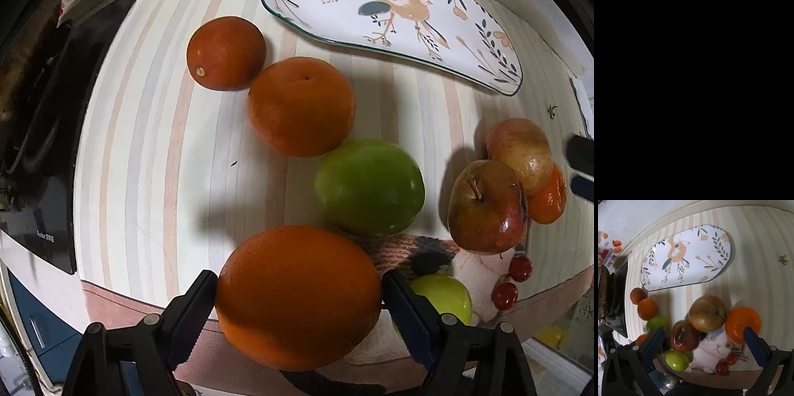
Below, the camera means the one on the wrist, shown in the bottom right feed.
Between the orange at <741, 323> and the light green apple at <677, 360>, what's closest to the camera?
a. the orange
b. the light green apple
a.
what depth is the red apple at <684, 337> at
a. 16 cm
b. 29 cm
a.
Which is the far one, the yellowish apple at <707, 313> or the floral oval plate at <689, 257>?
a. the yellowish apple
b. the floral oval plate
b.
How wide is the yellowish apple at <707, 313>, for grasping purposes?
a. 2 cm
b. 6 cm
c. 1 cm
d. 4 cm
b.
